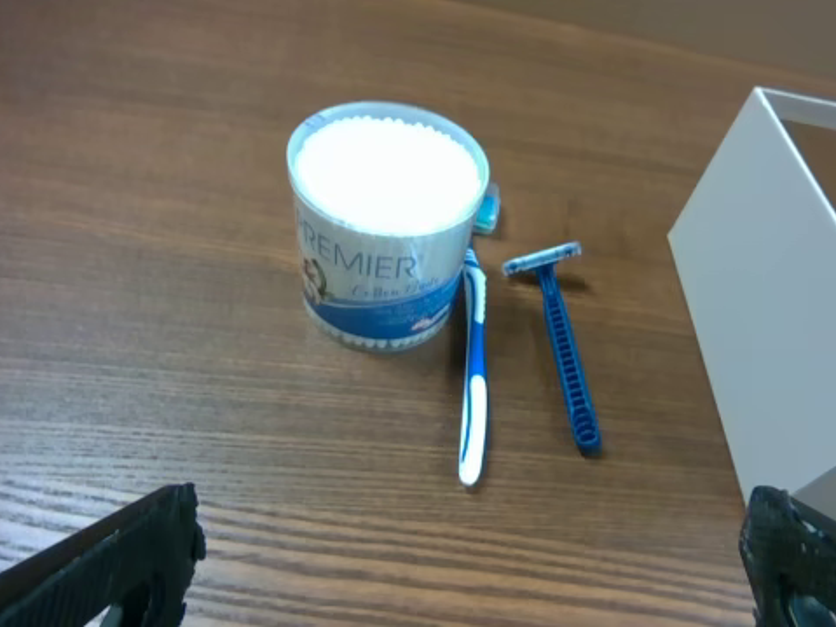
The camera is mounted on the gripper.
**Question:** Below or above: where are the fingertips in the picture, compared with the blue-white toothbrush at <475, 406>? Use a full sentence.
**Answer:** In the picture, the fingertips are below the blue-white toothbrush at <475, 406>.

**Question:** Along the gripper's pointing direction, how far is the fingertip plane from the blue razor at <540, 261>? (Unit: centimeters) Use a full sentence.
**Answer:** In the pointing direction, the distance still to close between the jaws and the blue razor at <540, 261> is 21.0 centimeters.

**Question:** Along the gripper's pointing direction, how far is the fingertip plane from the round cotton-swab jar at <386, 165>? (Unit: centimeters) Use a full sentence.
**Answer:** In the pointing direction, the distance still to close between the jaws and the round cotton-swab jar at <386, 165> is 15.6 centimeters.

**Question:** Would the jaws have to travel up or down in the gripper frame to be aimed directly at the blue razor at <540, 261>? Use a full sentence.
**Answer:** For pointing at the blue razor at <540, 261>, the required vertical shift in gripper coordinates is down.

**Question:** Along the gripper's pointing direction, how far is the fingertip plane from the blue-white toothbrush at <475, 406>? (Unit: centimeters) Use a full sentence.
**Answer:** In the pointing direction, the distance still to close between the jaws and the blue-white toothbrush at <475, 406> is 12.6 centimeters.

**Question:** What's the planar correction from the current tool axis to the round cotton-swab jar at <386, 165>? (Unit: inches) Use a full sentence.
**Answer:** In the gripper's frame, pointing the fingers straight at the round cotton-swab jar at <386, 165> calls for a shift of 1.4 inches left and 1.0 inches up.

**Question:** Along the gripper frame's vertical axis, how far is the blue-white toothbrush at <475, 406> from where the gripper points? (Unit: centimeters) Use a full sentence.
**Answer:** The up/down offset of the blue-white toothbrush at <475, 406> from the tool axis, in the gripper's own frame, is 6.7 centimeters down.

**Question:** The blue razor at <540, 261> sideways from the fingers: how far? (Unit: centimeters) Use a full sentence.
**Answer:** Measured left/right from the fingertips, the blue razor at <540, 261> sits 3.4 centimeters right.

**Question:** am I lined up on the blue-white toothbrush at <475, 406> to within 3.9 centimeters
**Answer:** no

